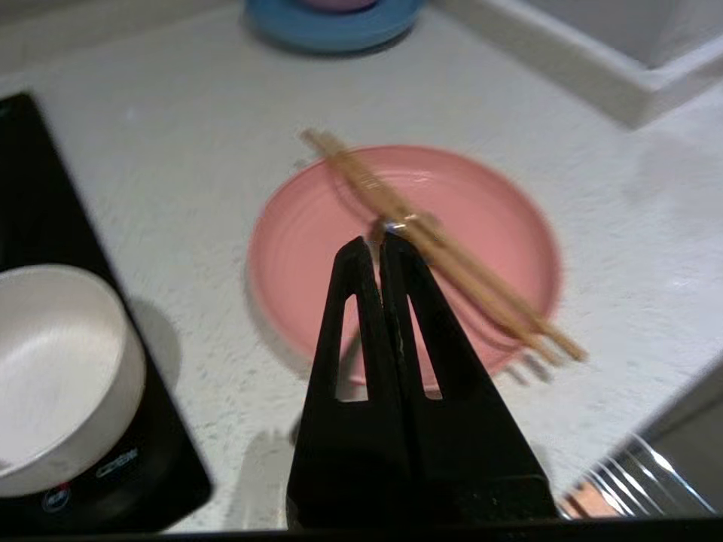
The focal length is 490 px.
**At what distance from the camera does the pink plate at pixel [307, 248] appear in centimetres? Reply in plain English.**
The camera is separated from the pink plate at pixel [307, 248] by 34.2 cm.

**Which is at a greater distance from the camera, the spot at [721, 147] or the spot at [654, 324]? Reply in plain English.**
Of the two, the spot at [721, 147] and the spot at [654, 324], the farther is the spot at [721, 147].

**Can you tell how far the spot at [668, 264] is from the camera in centimetres? Reply in plain English.**
The spot at [668, 264] has a depth from the camera of 36.5 cm.

**How far back from the lens is the spot at [494, 179] in centimetres? Reply in plain English.**
From the viewpoint of this photo, the spot at [494, 179] is 36.5 cm away.

**The spot at [721, 147] to the pink plate at pixel [307, 248], how far in centimetres? Reply in plain English.**
A straight line from the spot at [721, 147] to the pink plate at pixel [307, 248] would be 37.7 cm long.

**What is the distance between the camera and the spot at [639, 21] in centimetres? Reply in plain English.**
As far as I can tell, the spot at [639, 21] is 40.0 cm from the camera.

**From this vantage point, how far off is the spot at [201, 235] in centimetres? Reply in plain English.**
Measured from the camera, the spot at [201, 235] is 35.4 cm away.

